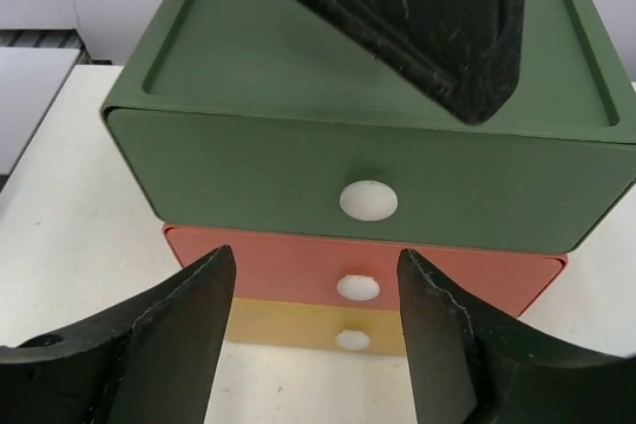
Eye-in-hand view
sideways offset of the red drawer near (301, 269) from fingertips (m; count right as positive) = -0.011
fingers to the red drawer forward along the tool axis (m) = 0.044
